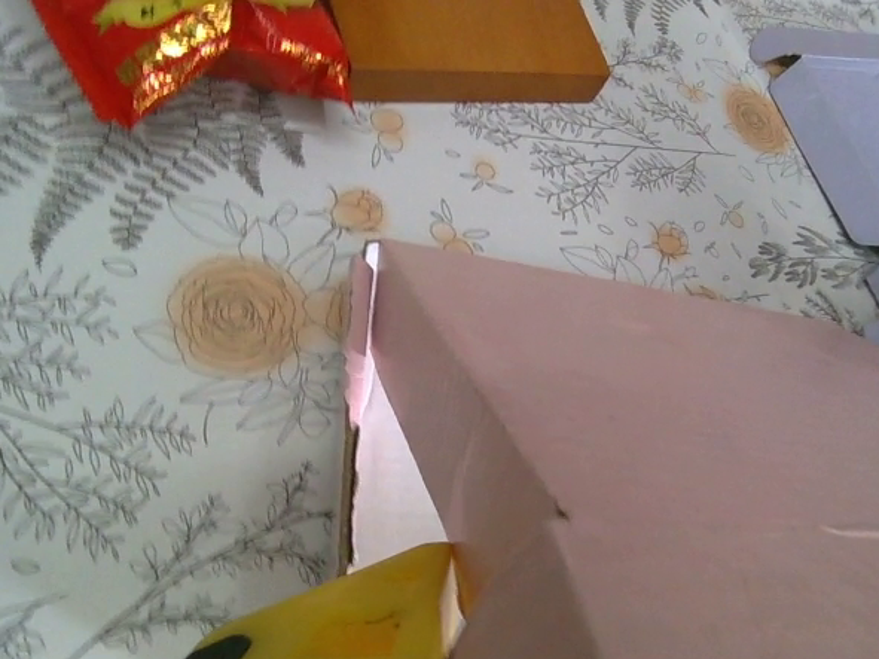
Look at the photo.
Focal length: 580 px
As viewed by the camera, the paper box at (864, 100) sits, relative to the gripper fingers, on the right.
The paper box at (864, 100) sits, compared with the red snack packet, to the right in the photo.
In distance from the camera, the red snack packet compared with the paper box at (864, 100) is closer.
